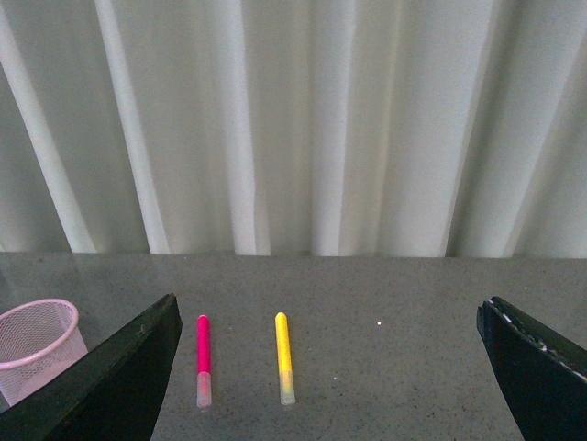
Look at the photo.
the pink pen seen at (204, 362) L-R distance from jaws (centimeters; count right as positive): -11.5
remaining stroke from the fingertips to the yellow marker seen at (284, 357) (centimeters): 22.5
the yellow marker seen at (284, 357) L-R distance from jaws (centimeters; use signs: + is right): -2.0
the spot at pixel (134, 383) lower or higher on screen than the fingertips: lower
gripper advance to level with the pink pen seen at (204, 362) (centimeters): 21.8
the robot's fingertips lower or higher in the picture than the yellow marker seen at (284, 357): higher
